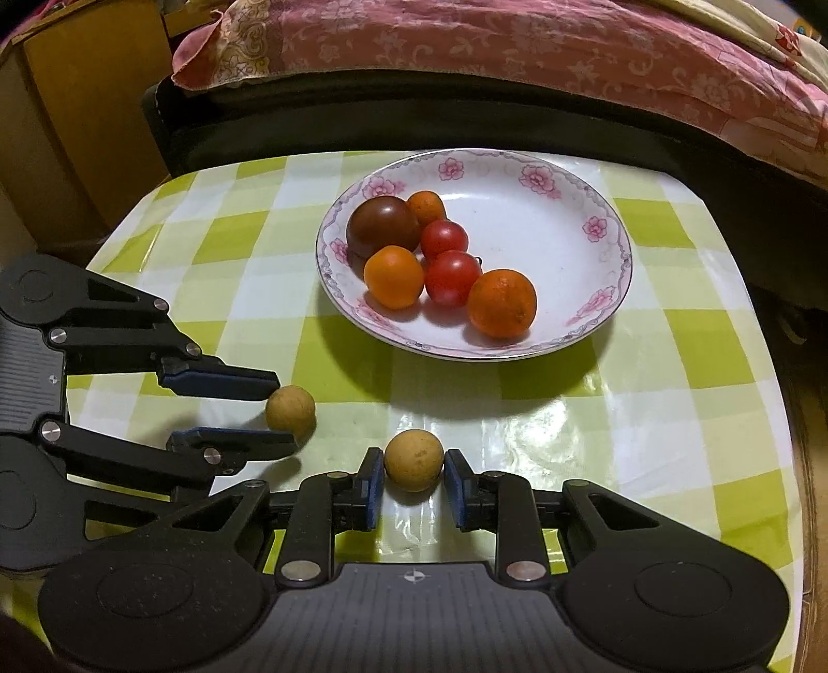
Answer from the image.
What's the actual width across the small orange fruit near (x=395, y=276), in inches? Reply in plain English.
Maybe 1.2 inches.
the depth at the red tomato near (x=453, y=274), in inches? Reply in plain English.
The depth is 7.5 inches.
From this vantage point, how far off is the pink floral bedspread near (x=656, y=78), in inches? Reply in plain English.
Depth: 8.1 inches.
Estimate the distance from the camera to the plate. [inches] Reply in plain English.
Its depth is about 9.5 inches.
